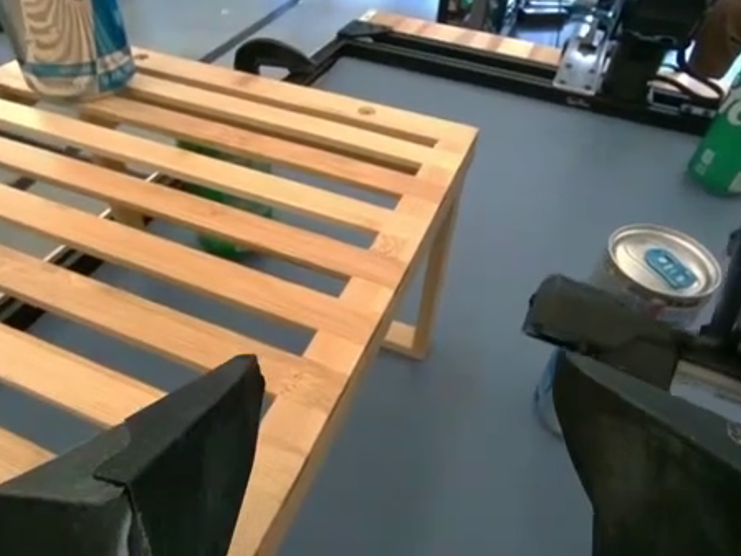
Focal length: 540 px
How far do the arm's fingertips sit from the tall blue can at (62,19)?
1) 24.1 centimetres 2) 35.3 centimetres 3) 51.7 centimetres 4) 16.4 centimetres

1)

